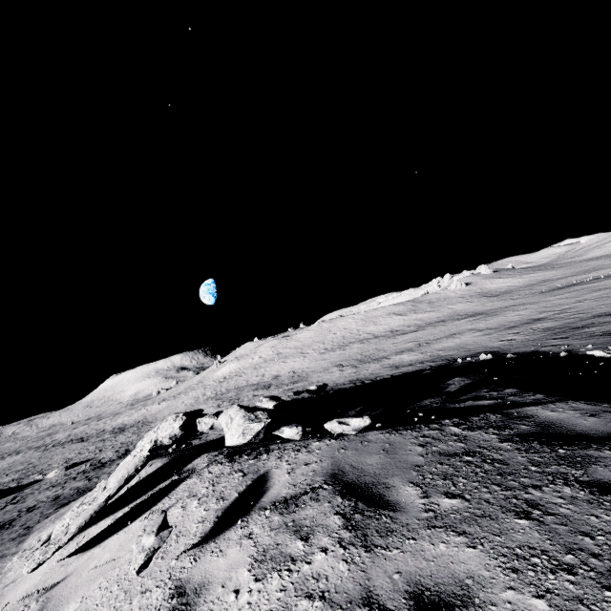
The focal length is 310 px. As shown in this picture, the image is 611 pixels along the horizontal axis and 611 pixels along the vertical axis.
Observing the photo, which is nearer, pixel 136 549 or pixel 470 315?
pixel 136 549

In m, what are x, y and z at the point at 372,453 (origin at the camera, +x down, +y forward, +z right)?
(2.03, 4.17, 0.92)

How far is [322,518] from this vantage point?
10.3 feet

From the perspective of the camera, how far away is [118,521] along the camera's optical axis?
540 centimetres

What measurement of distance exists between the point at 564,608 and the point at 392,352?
40317 millimetres

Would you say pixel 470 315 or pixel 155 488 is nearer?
pixel 155 488

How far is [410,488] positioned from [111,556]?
14.1 ft

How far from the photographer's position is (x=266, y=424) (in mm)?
5004

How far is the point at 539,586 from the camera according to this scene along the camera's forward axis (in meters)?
1.99

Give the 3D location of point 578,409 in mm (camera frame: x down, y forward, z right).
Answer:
(1462, 4312, 3848)

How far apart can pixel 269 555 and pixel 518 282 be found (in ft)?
291

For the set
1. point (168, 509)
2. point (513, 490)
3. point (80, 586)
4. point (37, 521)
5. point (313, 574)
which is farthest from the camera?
point (37, 521)

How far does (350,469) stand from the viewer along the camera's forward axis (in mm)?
3908

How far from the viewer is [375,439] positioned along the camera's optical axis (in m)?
4.59

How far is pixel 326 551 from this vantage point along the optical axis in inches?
106

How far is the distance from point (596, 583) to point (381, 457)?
227cm

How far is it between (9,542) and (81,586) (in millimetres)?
7360

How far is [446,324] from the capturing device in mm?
48531

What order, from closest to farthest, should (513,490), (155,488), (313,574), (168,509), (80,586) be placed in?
1. (313,574)
2. (513,490)
3. (80,586)
4. (168,509)
5. (155,488)

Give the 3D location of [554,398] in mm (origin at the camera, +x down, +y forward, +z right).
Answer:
(1512, 4961, 4039)

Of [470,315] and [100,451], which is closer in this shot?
[100,451]

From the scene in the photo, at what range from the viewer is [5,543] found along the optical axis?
27.3ft

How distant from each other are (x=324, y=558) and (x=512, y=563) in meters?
1.43
